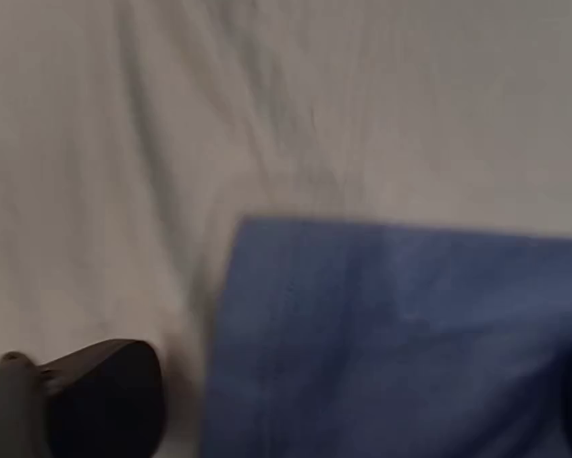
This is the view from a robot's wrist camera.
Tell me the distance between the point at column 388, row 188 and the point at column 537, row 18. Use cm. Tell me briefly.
It's about 8.2 cm.
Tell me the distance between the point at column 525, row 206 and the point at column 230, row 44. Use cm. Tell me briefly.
It's about 9.6 cm.
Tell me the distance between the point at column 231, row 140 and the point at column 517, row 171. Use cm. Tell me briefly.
It's about 7.6 cm.
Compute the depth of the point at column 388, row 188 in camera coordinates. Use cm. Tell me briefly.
About 9.1 cm.
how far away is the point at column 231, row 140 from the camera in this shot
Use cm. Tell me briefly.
10.0 cm from the camera.
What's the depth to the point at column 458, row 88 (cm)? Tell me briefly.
9.3 cm.
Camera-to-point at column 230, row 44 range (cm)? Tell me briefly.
It's roughly 10.7 cm from the lens.
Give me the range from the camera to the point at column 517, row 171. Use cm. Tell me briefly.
Its depth is about 8.6 cm.
